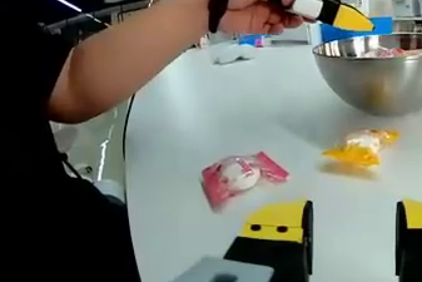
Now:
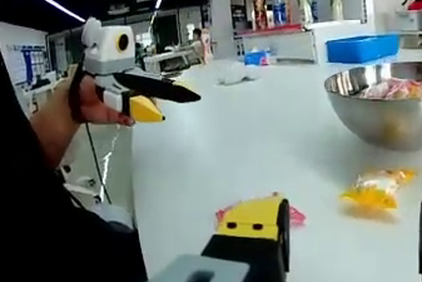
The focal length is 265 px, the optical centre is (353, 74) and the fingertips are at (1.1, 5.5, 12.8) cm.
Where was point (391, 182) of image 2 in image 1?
[375, 140]
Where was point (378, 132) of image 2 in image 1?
[363, 92]
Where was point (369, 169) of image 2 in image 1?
[353, 130]
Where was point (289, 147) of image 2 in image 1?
[278, 116]
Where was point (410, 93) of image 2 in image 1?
[396, 57]
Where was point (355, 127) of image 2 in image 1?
[340, 89]
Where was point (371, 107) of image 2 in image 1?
[356, 66]
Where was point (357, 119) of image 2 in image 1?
[342, 79]
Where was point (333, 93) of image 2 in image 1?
[320, 55]
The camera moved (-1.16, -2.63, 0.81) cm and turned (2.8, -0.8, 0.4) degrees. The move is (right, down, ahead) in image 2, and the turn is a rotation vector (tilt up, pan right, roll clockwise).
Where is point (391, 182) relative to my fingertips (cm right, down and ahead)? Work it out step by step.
Match in image 1: (375, 140)
Lens distortion: too large to triangulate
Estimated depth ~ 22.9 cm
Right of the camera ~ 3.5 cm
Down from the camera ~ 9.9 cm
From the fingertips = (right, down, depth) - fingertips = (3.5, 9.9, 22.9) - (1.1, 5.5, 12.8) = (2.4, 4.4, 10.1) cm
Between the fingers? no
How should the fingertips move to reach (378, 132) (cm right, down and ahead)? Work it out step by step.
Match in image 1: (363, 92)
Lens distortion: small
Corrected for the turn = (363, 92) rotated by (-2.8, 0.8, -0.4) degrees = (367, 105)
Disparity in y = 105 - 132 = -27 px
Pixels from centre = 105 - 74 = 31 px
Depth = (focal length * move down - pixels from centre * move ahead) / disparity = (265 * (-2.63) - 31 * 0.81) / (-27) = (-696.95 - 25.11) / (-27) = -722.06 / (-27) = 26.7 cm
Right of the camera = (x - centre x) * depth / focal length = (378 - 353) * 26.7 / 265 = 2.5 cm
Down from the camera = (y - centre y) * depth / focal length = (132 - 74) * 26.7 / 265 = 5.8 cm
From the fingertips = (right, down, depth) - fingertips = (2.5, 5.8, 26.7) - (1.1, 5.5, 12.8) = (1.4, 0.3, 13.9) cm
Between the fingers? no
